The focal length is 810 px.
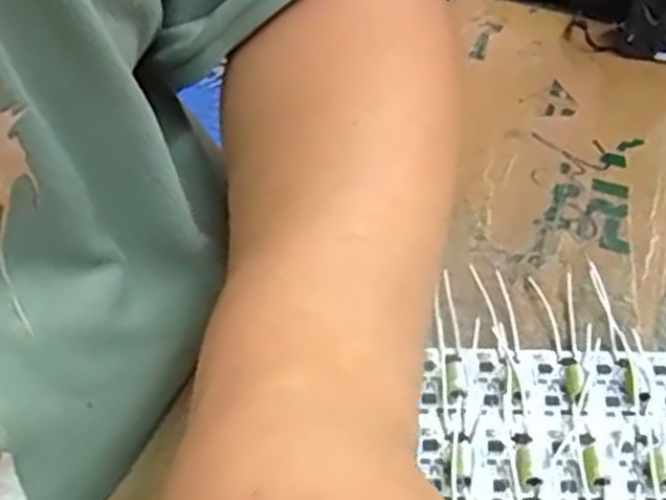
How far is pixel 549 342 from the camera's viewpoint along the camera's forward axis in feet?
1.038

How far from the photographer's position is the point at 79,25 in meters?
0.216

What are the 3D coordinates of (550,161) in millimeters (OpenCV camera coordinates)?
(112, -45, 404)

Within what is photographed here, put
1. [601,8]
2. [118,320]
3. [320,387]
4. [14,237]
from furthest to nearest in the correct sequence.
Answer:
[601,8] > [118,320] > [14,237] > [320,387]

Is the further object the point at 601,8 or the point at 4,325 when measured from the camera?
the point at 601,8

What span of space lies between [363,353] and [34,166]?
0.332 ft

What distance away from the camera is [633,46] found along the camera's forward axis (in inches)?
19.09

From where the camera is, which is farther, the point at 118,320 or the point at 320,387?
the point at 118,320

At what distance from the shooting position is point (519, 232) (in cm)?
36.4

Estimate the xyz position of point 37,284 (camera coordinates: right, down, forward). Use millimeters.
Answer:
(-87, 10, 256)

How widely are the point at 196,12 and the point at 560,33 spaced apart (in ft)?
0.978

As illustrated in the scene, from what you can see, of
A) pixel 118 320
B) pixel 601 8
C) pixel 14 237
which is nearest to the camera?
pixel 14 237

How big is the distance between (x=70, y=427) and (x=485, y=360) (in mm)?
144

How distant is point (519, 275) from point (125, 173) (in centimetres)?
17.2

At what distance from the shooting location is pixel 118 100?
236 mm

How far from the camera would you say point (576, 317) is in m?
0.324

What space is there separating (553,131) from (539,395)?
0.178 metres

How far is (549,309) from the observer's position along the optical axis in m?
0.327

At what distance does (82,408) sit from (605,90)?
1.124ft

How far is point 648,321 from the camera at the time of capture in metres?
0.323

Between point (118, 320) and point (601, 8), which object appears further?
point (601, 8)

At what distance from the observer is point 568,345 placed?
1.031 feet

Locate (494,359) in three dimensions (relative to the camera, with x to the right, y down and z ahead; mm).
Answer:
(62, 41, 306)
